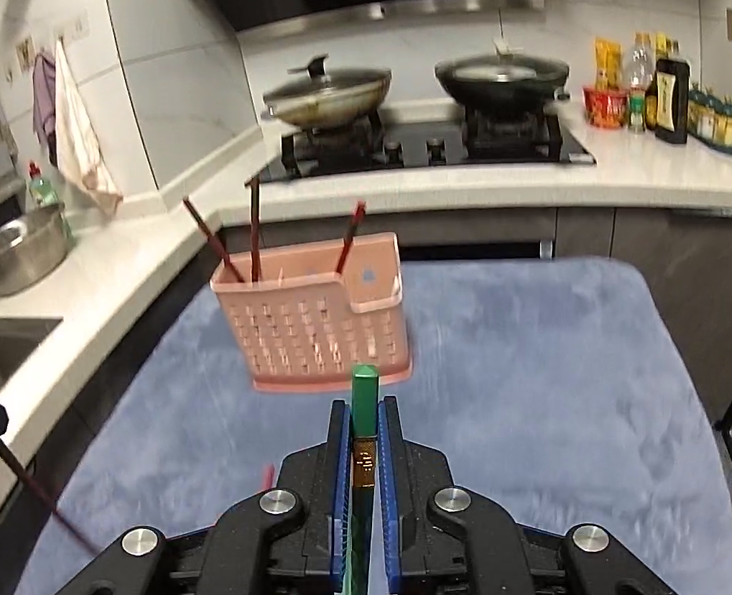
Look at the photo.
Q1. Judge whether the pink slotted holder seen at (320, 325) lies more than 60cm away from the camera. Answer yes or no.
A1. no

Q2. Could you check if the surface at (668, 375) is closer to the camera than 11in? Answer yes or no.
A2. no

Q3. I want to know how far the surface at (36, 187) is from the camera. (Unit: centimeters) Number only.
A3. 88.2

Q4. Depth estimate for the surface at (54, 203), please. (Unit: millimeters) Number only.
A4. 860

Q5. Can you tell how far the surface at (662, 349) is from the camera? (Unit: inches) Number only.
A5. 17.5

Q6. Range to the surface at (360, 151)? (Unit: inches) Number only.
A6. 40.2

